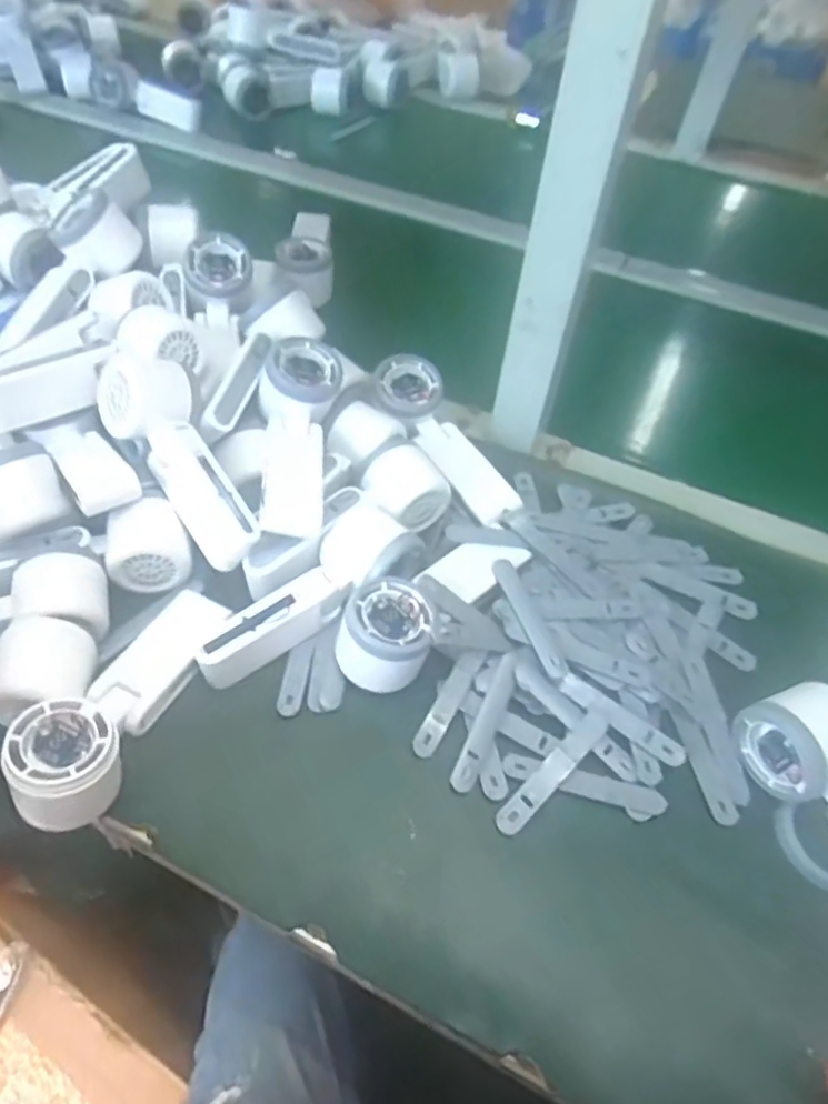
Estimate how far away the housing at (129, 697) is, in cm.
43.1
